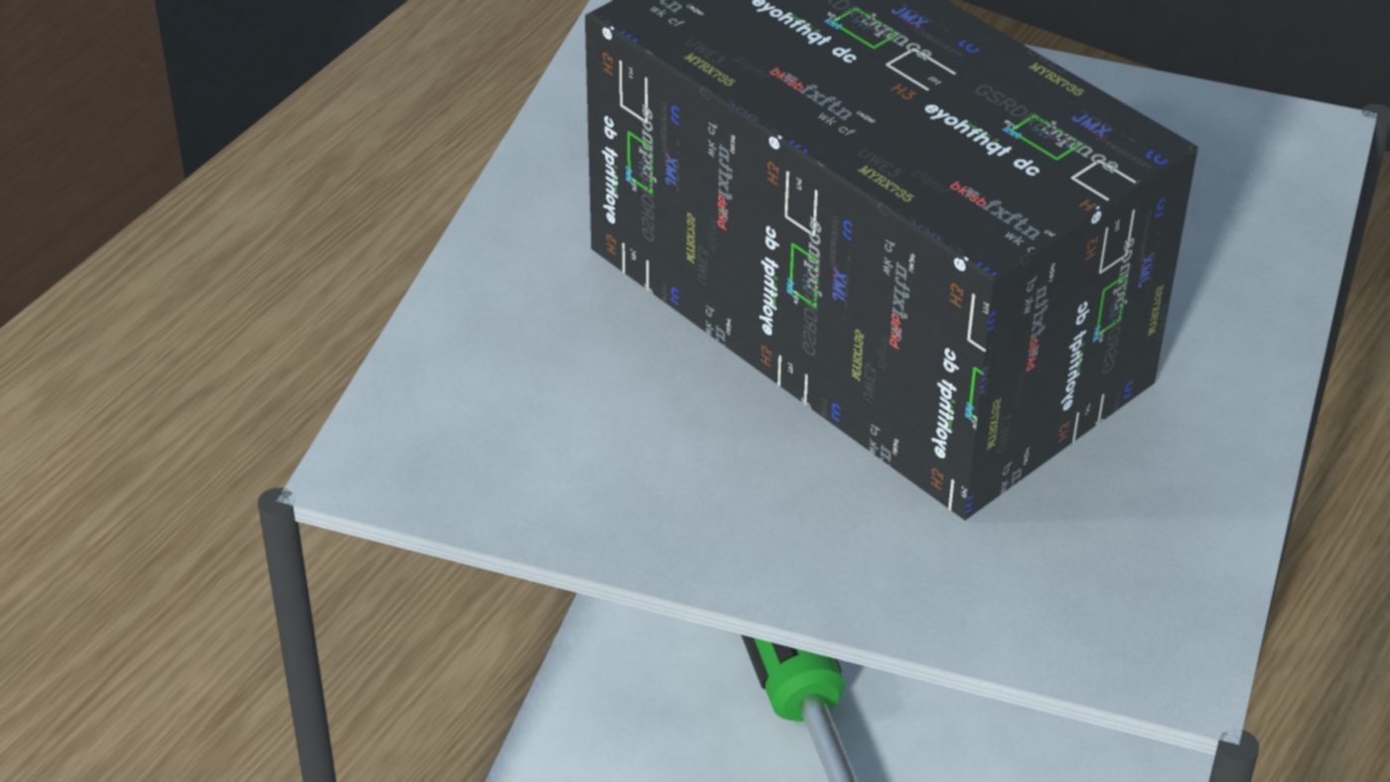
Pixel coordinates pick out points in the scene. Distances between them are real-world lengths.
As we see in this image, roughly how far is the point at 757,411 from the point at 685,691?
24.5 cm

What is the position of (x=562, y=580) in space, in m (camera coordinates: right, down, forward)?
(-0.029, 0.042, 0.555)

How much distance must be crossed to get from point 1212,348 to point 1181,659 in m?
0.10

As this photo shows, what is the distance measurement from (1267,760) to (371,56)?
49.4 cm

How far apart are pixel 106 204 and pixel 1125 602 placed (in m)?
1.29

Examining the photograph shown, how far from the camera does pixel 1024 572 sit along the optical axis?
0.56m

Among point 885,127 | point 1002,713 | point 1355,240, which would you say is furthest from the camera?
point 1002,713

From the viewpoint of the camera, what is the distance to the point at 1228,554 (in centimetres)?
56.0

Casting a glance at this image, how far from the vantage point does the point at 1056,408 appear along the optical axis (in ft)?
1.86

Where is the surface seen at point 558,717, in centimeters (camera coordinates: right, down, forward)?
(-4.4, 10.5, 80.9)

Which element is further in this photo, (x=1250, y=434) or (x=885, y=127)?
(x=1250, y=434)

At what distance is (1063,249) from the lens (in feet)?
1.74

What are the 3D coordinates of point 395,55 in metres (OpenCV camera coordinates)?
(-0.128, -0.144, 1.076)

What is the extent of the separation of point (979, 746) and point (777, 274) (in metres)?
0.28

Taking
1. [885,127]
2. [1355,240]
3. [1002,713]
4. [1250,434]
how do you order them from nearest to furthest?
[885,127] → [1250,434] → [1355,240] → [1002,713]

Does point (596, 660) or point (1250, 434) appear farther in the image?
point (596, 660)

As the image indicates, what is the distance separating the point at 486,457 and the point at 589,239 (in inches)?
3.18

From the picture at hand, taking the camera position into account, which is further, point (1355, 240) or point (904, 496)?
point (1355, 240)

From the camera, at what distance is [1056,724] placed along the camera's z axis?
2.651ft

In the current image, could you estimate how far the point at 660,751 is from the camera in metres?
0.80

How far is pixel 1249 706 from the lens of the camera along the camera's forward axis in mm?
821

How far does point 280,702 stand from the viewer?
0.82 meters

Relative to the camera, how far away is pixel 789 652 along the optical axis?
2.610ft
